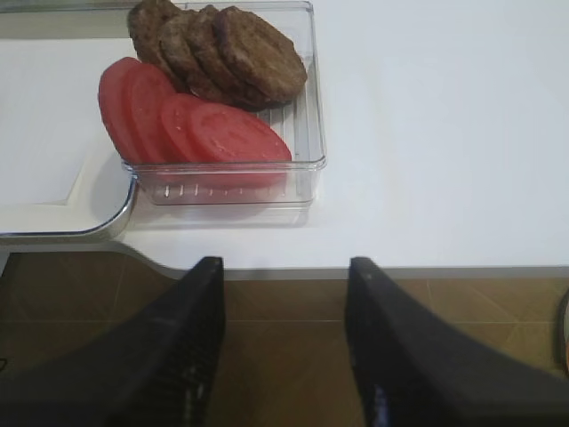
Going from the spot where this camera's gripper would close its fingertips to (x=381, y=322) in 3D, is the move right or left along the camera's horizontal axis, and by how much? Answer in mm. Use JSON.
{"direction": "right", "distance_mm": 19}

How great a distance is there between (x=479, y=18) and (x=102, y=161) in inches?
15.54

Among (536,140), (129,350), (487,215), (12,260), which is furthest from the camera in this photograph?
(12,260)

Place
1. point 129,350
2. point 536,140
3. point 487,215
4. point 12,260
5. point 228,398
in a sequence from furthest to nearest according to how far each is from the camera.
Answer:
point 12,260 → point 228,398 → point 536,140 → point 487,215 → point 129,350

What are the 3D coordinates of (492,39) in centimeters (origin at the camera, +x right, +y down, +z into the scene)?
(20.3, -15.8, 43.2)

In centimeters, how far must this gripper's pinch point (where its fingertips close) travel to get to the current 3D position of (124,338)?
5.5

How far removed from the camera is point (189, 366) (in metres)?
0.086

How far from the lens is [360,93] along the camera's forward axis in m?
0.389

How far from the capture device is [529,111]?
0.374 m

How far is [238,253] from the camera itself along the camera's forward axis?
0.972ft

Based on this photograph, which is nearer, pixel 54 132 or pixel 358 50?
pixel 54 132

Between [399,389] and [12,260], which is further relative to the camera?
[12,260]

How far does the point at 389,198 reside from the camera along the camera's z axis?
1.060 feet

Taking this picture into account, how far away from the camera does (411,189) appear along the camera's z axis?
328 mm

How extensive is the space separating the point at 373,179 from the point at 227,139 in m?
0.116

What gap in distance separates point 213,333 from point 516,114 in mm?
356

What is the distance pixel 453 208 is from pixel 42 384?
0.992 feet

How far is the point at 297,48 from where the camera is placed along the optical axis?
1.343ft

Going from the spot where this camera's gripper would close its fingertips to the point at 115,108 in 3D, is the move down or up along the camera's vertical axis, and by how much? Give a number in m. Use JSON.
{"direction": "up", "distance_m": 0.082}

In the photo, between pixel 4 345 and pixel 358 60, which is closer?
pixel 358 60

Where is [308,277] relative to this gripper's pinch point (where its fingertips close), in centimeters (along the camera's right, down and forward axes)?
(1.5, 2.7, 17.4)

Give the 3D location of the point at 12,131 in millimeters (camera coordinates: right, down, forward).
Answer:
(-225, -57, 360)

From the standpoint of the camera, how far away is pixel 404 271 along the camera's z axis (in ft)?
0.962

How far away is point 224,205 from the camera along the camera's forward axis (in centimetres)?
31.8

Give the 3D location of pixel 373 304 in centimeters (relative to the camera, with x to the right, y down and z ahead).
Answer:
(1.8, 2.2, 9.1)

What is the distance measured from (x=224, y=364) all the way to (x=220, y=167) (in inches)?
35.38

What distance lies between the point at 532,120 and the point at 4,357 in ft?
3.910
